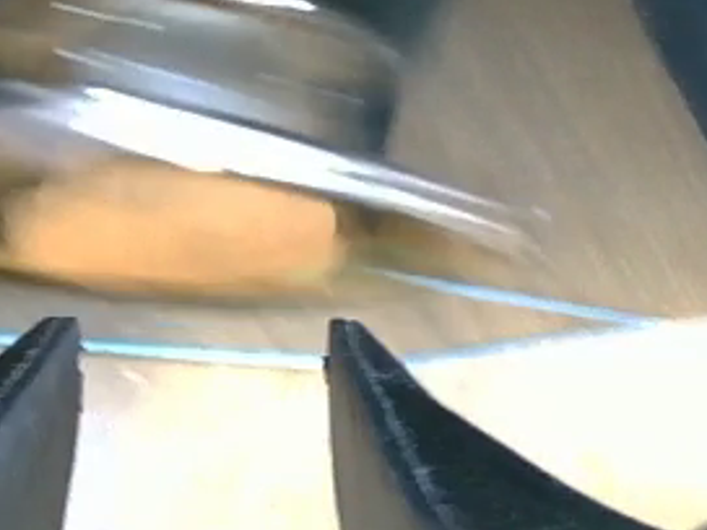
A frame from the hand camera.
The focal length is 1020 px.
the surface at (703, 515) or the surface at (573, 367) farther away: the surface at (703, 515)
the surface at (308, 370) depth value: 25.4 centimetres
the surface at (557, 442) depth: 34.2 centimetres
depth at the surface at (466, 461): 9.4 centimetres
